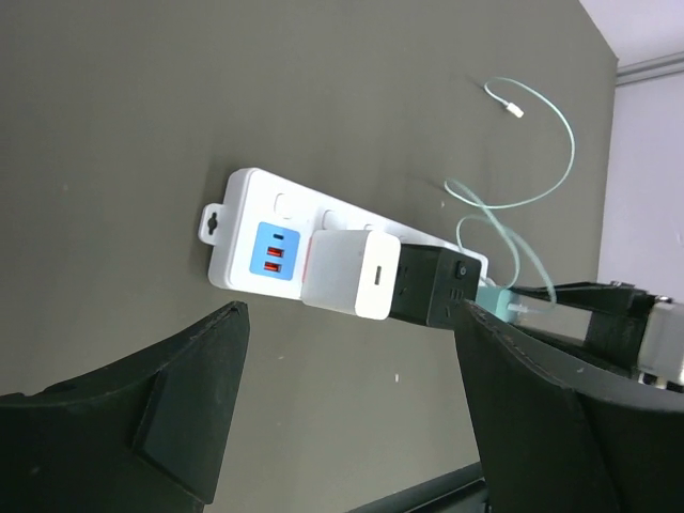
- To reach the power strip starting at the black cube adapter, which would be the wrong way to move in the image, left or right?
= right
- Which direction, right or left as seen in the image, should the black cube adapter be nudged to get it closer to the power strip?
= left
